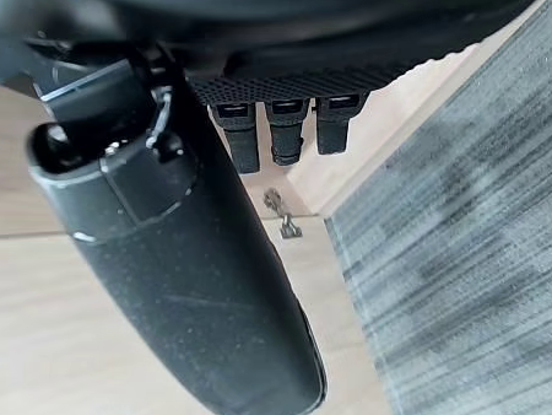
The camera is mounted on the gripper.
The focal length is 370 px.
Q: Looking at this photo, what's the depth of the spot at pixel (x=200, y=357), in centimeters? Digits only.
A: 6.8
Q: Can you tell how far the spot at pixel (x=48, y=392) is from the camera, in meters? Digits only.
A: 0.323
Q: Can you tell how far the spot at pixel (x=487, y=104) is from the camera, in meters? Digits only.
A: 0.587
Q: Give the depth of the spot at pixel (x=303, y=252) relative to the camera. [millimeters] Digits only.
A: 656
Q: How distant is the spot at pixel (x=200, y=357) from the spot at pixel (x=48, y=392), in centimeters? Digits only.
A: 34.6
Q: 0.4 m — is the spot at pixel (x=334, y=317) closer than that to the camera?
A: No
